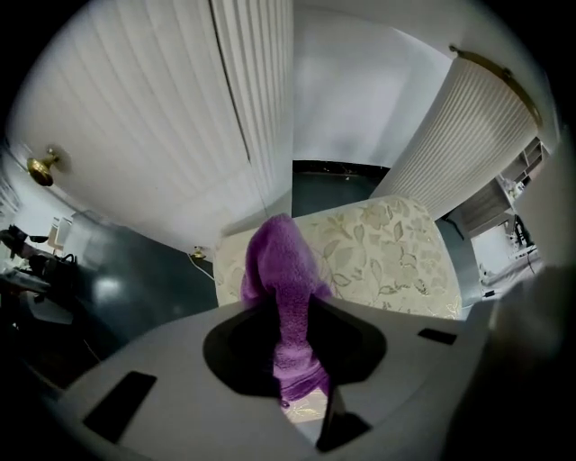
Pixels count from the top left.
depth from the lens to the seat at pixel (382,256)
14.4 centimetres

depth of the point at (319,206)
68.8 centimetres

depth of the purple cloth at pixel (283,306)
8.8 centimetres

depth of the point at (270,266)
9.8 centimetres

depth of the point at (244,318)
6.2 centimetres

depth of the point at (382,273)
13.6 centimetres

